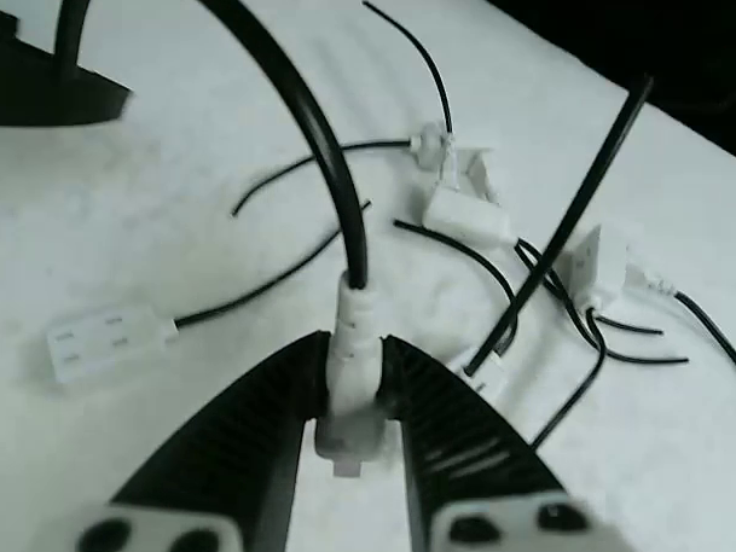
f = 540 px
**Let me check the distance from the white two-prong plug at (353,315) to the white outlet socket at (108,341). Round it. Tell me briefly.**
Around 21 cm, point to point.

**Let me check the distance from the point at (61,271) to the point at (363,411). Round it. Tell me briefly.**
Around 24 cm, point to point.

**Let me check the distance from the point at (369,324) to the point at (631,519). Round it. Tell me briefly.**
Around 23 cm, point to point.

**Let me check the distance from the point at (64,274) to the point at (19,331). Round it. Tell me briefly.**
Around 4 cm, point to point.

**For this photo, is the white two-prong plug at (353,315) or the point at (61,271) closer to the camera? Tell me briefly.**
The white two-prong plug at (353,315), it seems.

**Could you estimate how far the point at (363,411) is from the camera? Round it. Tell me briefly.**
I'd say 12 cm.

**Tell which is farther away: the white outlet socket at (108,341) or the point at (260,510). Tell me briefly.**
The white outlet socket at (108,341) is further away.

